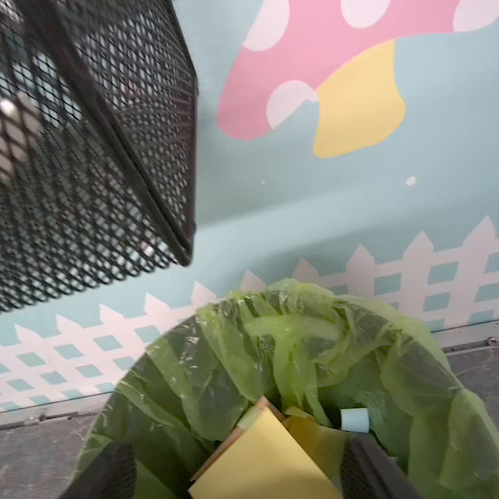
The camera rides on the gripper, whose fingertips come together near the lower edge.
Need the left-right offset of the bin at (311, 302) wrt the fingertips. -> Approximately 1.7 inches to the right.
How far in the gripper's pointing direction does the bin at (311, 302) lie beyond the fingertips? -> Approx. 4.5 inches.
